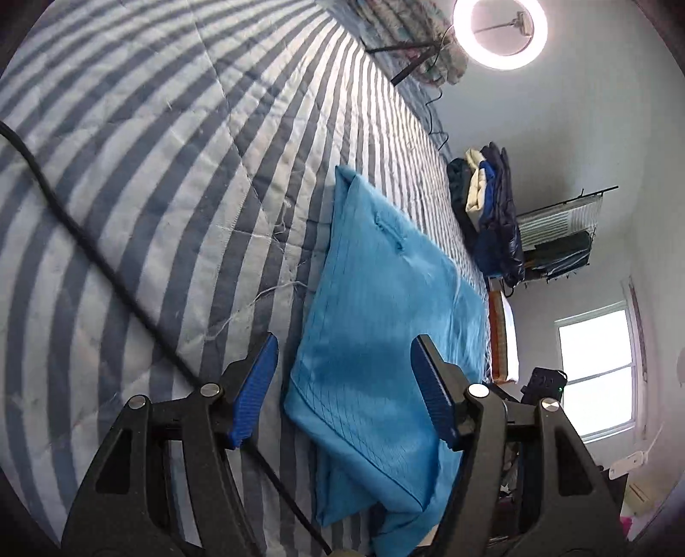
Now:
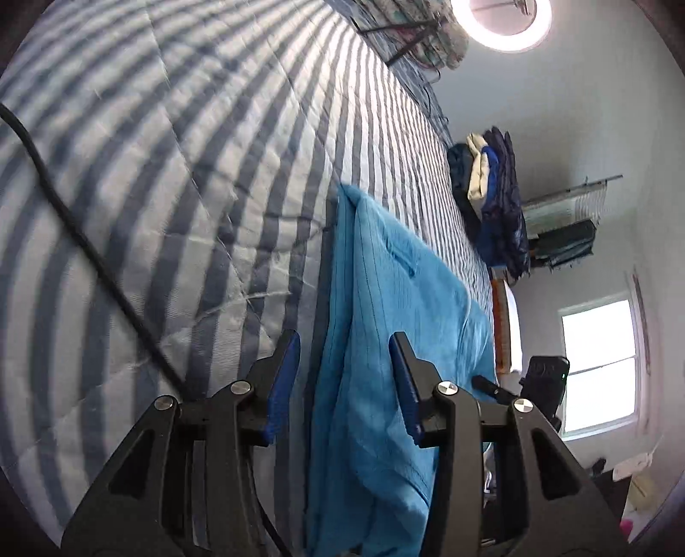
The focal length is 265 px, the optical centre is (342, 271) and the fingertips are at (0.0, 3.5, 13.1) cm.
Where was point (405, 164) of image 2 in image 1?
[410, 179]
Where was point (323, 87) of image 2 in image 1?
[343, 110]
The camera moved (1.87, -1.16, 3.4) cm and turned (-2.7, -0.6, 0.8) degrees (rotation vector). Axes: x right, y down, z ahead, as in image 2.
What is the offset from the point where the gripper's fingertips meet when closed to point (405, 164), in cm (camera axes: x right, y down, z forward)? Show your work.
Same point in image 1: (410, 179)
Lens distortion: small
Without the rotation = (410, 179) rotated by (2.7, 0.6, -0.8) degrees = (413, 163)
Parallax in x = 413 - 405 = 8 px, too small to triangulate
Depth ≈ 31.6 cm
Right of the camera ≈ 8.2 cm
Down from the camera ≈ -13.8 cm
Offset = (right, down, depth) - fingertips = (8.2, -13.8, 31.6) - (0.0, 3.5, 13.1) = (8.2, -17.3, 18.5) cm
Between the fingers? no
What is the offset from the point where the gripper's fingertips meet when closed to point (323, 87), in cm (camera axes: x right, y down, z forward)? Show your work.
Same point in image 1: (343, 110)
Lens distortion: too large to triangulate
Depth ≈ 19.9 cm
Right of the camera ≈ -1.7 cm
Down from the camera ≈ -16.8 cm
Offset = (right, down, depth) - fingertips = (-1.7, -16.8, 19.9) - (0.0, 3.5, 13.1) = (-1.7, -20.3, 6.8) cm
Between the fingers? no
